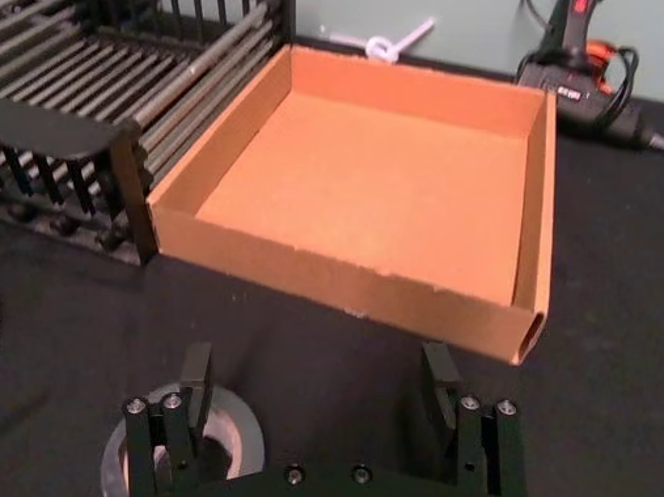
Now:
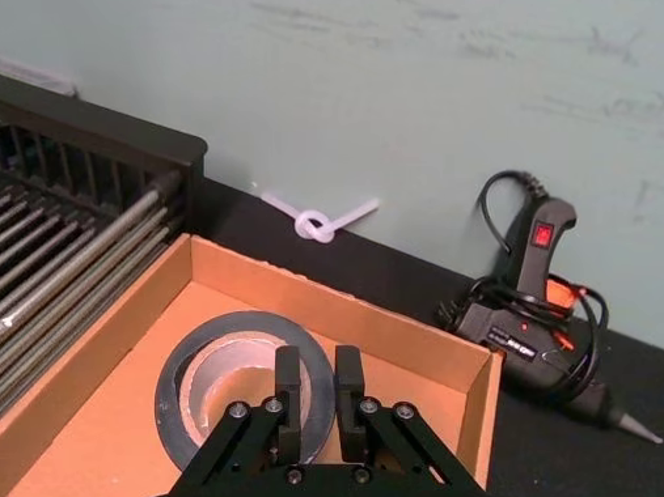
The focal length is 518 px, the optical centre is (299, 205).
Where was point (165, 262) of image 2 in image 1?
[276, 63]
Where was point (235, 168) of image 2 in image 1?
[306, 15]
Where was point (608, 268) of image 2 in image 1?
[635, 36]
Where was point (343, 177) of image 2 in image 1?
[404, 1]
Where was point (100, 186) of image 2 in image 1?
[204, 27]
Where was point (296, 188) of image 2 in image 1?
[362, 23]
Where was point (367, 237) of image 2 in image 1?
[426, 56]
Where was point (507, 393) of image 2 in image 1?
[559, 137]
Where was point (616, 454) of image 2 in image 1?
[649, 163]
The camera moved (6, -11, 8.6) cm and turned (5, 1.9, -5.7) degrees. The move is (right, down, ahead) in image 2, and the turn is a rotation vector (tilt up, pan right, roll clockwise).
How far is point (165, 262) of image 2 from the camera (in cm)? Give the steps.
Same point in image 1: (276, 63)
Lens distortion: small
Without the rotation = (276, 63) rotated by (-5, -1.9, 5.7) degrees = (271, 108)
Disparity in y = 108 - 262 = -154 px
Pixels from centre = 108 - 205 = -97 px
Depth = (focal length * move down - pixels from centre * move ahead) / disparity = (518 * (-11) - (-97) * 8.6) / (-154) = (-5698 - (-834.2)) / (-154) = -4863.8 / (-154) = 31.6 cm
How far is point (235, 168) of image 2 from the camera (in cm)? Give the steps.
Same point in image 1: (306, 15)
Lens distortion: small
Without the rotation = (306, 15) rotated by (-5, -1.9, 5.7) degrees = (305, 66)
Disparity in y = 66 - 168 = -102 px
Pixels from centre = 66 - 205 = -139 px
Depth = (focal length * move down - pixels from centre * move ahead) / disparity = (518 * (-11) - (-139) * 8.6) / (-102) = (-5698 - (-1195.4)) / (-102) = -4502.6 / (-102) = 44.1 cm
